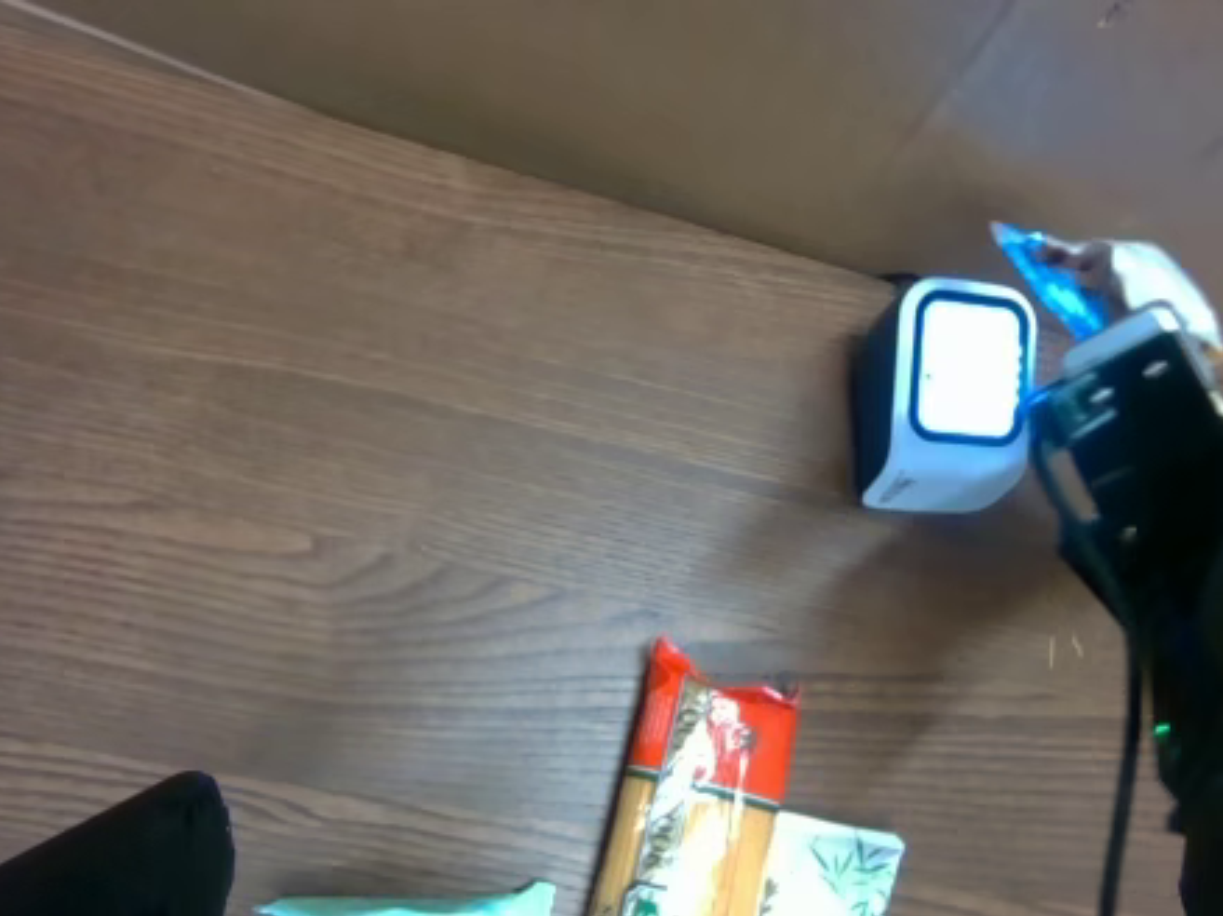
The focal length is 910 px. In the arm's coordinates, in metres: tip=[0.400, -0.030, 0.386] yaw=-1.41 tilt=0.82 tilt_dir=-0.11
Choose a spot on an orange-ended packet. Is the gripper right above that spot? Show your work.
Orange-ended packet: pixel (705, 780)
Spot straight below the gripper: (472, 809)
Gap right in the image: about 0.110 m
Gap up in the image: about 0.017 m
Image right, in the arm's axes = (cos(yaw), sin(yaw)) = (cos(-1.41), sin(-1.41)) = (0.160, -0.987)
Image up, in the arm's axes = (-sin(yaw), cos(yaw)) = (0.987, 0.160)
Move = gap right * image right + gap up * image up = 0.110 * (0.160, -0.987) + 0.017 * (0.987, 0.160) = (0.034, -0.106) m
New position = tip + move = (0.400, -0.030) + (0.034, -0.106) = (0.434, -0.136) m
Length of the move = sqrt(0.034^2 + (-0.106)^2) = 0.111 m
Lined up (within 0.02 m)? 0.111 >= 0.02, so no
